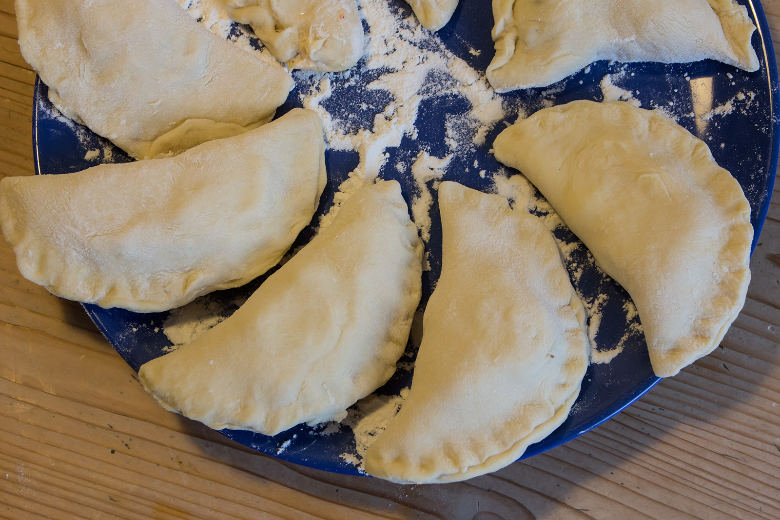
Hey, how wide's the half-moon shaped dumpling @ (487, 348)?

6.5 cm.

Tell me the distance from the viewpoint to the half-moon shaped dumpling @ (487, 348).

24.5 cm.

